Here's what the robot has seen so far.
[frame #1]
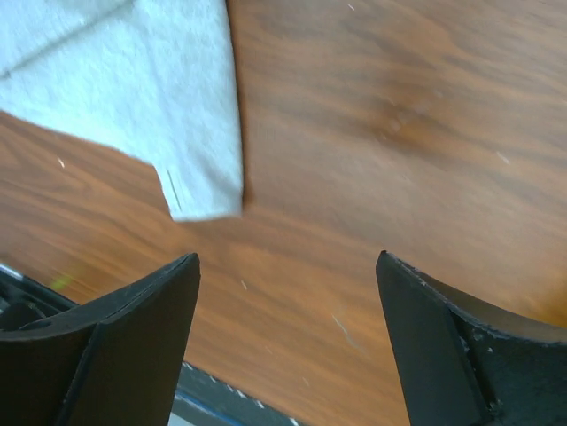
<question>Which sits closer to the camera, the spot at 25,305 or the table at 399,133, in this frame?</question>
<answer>the table at 399,133</answer>
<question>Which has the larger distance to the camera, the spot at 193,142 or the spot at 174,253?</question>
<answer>the spot at 174,253</answer>
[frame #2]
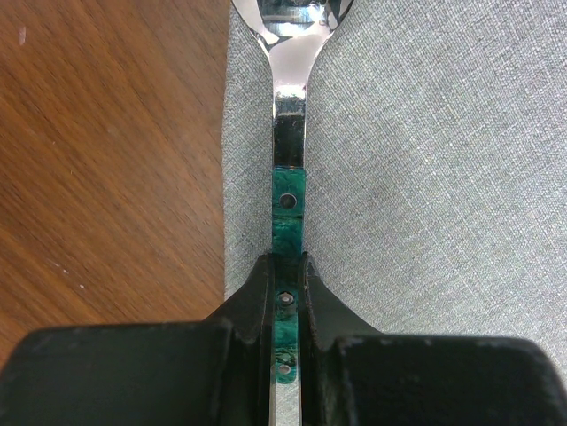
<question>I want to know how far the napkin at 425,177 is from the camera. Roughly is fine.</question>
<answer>about 6 inches</answer>
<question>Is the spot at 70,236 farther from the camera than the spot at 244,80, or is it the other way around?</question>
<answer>the spot at 70,236</answer>
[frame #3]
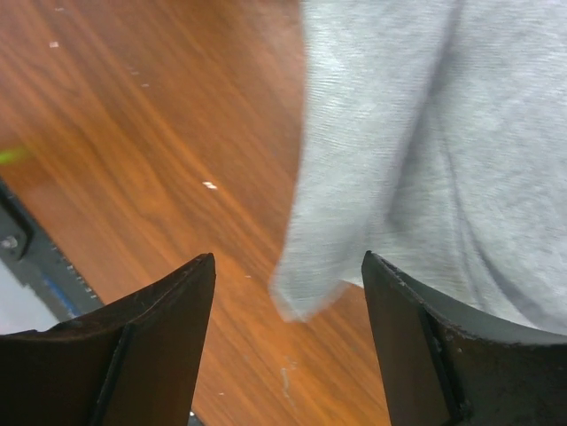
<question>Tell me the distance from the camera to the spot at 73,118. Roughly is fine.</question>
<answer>about 10 inches</answer>
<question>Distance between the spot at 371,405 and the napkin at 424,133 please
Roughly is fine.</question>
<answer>about 7 inches</answer>
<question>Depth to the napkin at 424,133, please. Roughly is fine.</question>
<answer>about 6 inches</answer>
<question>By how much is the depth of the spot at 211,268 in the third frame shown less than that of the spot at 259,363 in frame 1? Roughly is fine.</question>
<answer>8 inches</answer>
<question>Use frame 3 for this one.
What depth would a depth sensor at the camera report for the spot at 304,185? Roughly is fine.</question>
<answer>about 7 inches</answer>
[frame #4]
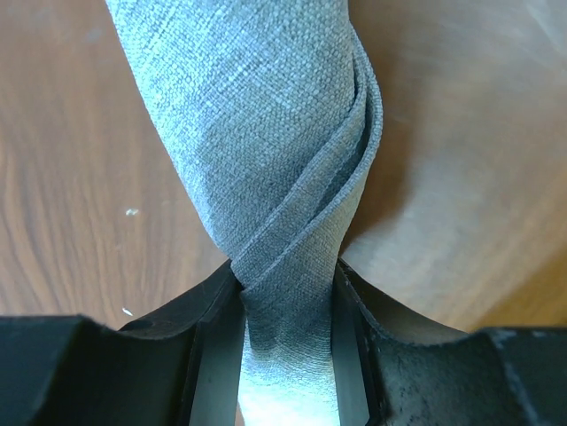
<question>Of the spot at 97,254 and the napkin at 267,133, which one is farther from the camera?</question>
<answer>the spot at 97,254</answer>
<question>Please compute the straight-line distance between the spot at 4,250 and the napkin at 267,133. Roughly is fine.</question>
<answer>about 8 inches</answer>
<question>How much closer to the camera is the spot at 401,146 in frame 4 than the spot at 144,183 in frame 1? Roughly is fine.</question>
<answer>7 inches</answer>
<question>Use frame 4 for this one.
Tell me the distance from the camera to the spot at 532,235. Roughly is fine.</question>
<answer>about 5 inches</answer>
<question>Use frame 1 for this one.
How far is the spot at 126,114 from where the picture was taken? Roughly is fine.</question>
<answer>about 11 inches</answer>
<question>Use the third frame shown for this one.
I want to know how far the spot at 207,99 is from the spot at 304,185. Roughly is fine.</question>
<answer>about 3 inches</answer>
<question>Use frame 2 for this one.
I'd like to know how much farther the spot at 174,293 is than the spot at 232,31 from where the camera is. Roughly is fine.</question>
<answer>about 2 inches</answer>
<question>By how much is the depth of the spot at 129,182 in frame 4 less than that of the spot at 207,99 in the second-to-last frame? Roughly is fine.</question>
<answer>2 inches</answer>
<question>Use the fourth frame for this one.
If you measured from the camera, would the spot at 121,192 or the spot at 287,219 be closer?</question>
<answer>the spot at 287,219</answer>
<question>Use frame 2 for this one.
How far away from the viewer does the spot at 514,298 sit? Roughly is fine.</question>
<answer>about 6 inches</answer>
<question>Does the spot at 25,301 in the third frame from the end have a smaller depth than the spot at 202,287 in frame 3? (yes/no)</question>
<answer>no</answer>
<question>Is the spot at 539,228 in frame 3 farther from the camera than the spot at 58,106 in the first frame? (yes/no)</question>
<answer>no</answer>
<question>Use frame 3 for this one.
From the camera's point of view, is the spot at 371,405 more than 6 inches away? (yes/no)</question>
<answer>yes</answer>
